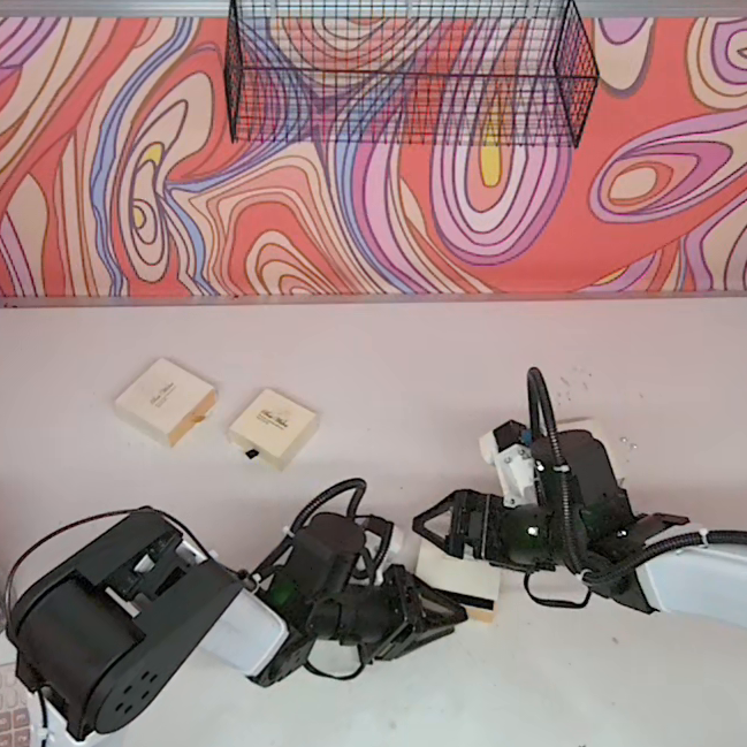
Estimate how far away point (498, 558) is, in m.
0.823
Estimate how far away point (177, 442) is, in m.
1.059
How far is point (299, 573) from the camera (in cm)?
77.0
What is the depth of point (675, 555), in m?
0.641
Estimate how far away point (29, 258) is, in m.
1.198
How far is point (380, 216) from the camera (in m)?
1.159
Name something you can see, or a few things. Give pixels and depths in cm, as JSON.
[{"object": "small cream jewelry box", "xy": [272, 427], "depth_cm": 104.3}, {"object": "cream jewelry box", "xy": [168, 399], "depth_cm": 106.5}]
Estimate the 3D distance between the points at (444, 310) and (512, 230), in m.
0.156
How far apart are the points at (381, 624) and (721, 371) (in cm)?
62.6
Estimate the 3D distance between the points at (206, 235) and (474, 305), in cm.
40.6
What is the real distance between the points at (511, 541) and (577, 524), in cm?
10.0
